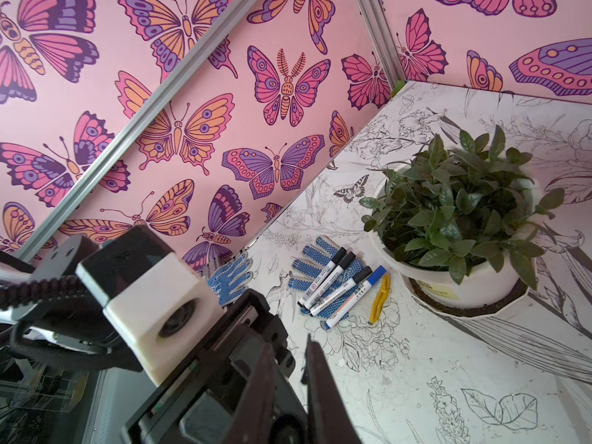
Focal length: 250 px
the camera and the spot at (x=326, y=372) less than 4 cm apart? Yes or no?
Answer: No
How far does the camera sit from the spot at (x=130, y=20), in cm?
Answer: 46.4 cm
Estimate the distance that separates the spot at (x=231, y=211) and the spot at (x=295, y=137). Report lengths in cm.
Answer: 27.3 cm
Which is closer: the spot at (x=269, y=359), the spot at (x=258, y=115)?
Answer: The spot at (x=269, y=359)
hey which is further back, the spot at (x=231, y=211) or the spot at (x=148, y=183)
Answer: The spot at (x=231, y=211)
